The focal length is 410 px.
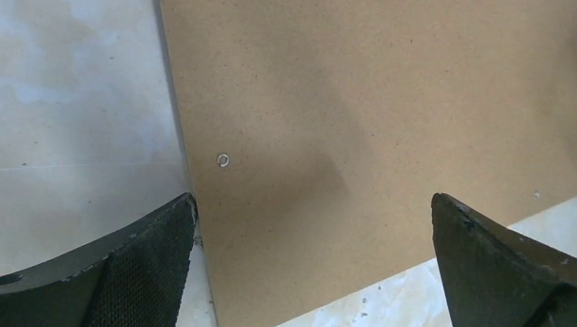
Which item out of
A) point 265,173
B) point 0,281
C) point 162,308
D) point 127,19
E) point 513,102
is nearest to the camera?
point 0,281

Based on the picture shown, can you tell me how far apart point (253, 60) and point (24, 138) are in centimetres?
8.0

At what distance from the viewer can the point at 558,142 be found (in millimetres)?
252

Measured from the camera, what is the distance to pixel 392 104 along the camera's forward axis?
189 mm

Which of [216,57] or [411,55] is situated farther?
[411,55]

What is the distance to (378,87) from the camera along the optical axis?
0.603ft

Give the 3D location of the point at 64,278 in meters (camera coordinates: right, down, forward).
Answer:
(-0.041, 0.021, 0.077)

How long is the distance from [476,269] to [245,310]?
0.334 ft

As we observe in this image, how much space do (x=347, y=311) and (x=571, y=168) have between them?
0.19 m

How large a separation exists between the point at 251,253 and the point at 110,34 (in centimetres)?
9.7

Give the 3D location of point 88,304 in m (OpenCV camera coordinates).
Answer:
(-0.038, 0.027, 0.080)

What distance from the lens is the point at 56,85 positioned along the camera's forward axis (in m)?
0.13

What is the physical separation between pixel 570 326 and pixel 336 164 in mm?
121

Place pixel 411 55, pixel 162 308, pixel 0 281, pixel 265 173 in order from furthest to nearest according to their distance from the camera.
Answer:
pixel 411 55 → pixel 265 173 → pixel 162 308 → pixel 0 281

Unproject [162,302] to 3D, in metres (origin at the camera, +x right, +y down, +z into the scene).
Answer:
(-0.035, 0.039, 0.117)

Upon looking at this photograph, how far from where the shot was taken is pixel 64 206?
138mm

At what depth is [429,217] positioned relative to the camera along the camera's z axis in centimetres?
21.0

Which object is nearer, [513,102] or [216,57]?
[216,57]

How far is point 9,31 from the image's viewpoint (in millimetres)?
125

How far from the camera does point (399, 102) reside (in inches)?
7.49

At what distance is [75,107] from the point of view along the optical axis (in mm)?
135

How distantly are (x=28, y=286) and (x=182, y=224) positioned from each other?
0.06 metres

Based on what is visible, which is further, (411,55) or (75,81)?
(411,55)
